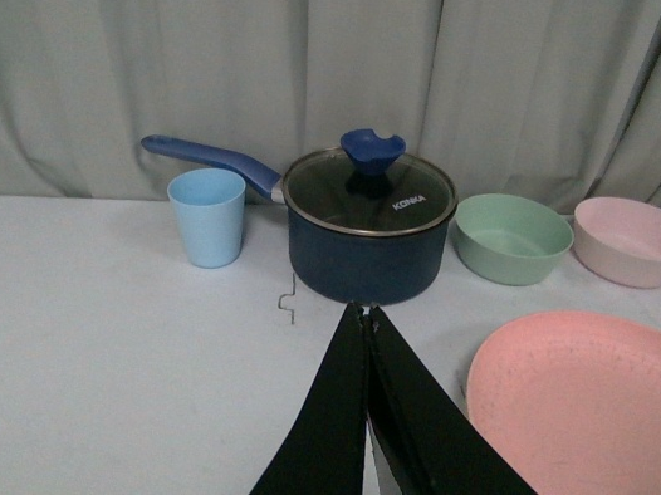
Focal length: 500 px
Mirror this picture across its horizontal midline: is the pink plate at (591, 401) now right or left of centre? right
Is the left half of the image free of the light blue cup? no
